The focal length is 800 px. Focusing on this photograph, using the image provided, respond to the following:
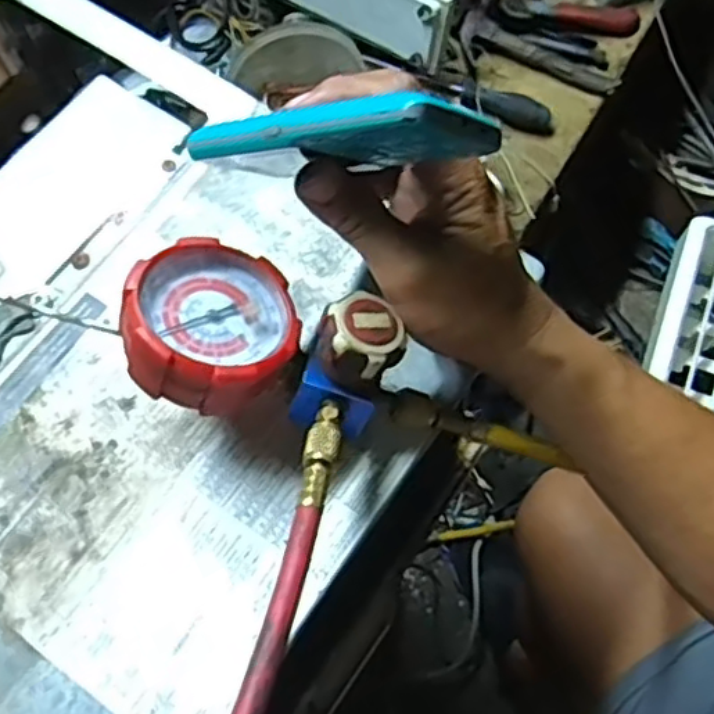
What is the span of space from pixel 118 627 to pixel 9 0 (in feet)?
1.283

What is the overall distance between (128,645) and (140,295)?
0.155 m

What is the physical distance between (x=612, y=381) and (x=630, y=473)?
0.044m

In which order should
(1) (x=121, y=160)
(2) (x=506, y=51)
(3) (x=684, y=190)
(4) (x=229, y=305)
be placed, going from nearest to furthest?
(4) (x=229, y=305) < (1) (x=121, y=160) < (2) (x=506, y=51) < (3) (x=684, y=190)

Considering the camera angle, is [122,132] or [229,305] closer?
[229,305]

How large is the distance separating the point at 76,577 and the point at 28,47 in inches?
15.02

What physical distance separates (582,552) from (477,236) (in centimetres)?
35.5

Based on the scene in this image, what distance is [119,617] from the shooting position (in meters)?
0.366

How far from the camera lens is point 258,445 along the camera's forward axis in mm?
392

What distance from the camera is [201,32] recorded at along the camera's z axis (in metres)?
0.979

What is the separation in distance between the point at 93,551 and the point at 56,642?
41mm

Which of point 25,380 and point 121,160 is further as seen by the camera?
point 121,160

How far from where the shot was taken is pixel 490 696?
106.2 centimetres

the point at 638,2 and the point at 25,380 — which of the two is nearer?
the point at 25,380

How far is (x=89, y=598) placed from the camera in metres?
0.370

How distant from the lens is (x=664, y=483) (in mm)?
354

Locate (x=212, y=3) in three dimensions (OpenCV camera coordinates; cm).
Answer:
(-17.0, -41.9, 97.1)

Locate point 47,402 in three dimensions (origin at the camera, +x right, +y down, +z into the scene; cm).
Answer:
(-15.3, 2.3, 40.8)

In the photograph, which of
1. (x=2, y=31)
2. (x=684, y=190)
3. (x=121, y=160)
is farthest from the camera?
(x=684, y=190)

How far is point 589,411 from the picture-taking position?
1.162ft

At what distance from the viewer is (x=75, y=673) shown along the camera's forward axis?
357mm

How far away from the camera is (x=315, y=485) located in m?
0.330

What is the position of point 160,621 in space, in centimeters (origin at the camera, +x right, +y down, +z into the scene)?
(-8.8, 11.9, 36.5)
